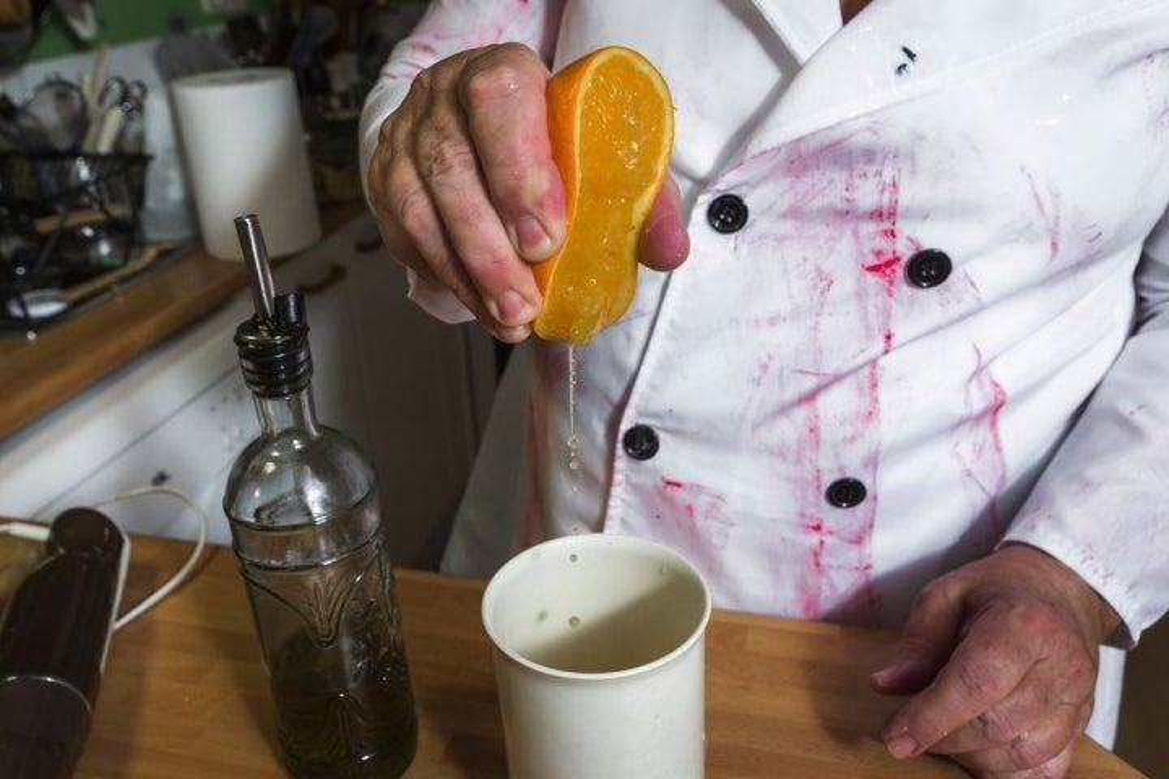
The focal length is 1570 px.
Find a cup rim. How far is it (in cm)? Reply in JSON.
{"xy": [593, 541], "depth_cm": 68.4}
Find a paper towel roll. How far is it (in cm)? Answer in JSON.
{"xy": [247, 158], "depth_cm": 142.6}
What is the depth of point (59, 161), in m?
1.364
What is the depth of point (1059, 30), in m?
0.773
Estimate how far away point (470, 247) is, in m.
0.668
